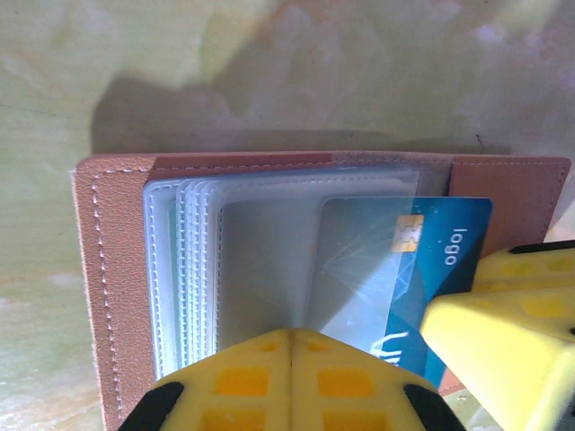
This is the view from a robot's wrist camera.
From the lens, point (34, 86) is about 6.3cm away.
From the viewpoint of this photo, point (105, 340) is 8.0cm away.
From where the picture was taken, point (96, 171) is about 6.7cm away.
